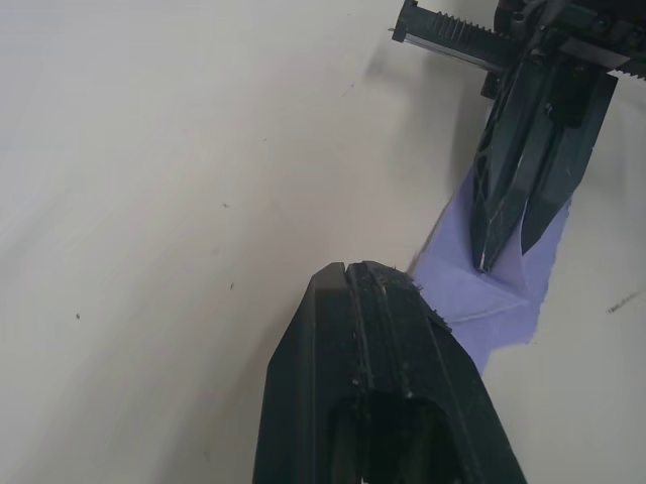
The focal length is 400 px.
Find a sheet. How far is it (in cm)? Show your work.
Pixel: (474, 292)
Opposite edges: (420, 251), (546, 293)
Size in the image = sqrt((546 - 420)^2 + (293 - 251)^2) = 133 px
True size: about 4.4 cm
Distance = focal length * true size / size in the image = 400 * 4.4 / 133 = 13.2 cm
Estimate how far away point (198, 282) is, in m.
0.121
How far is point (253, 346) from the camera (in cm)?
11.4
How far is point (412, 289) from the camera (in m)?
0.074
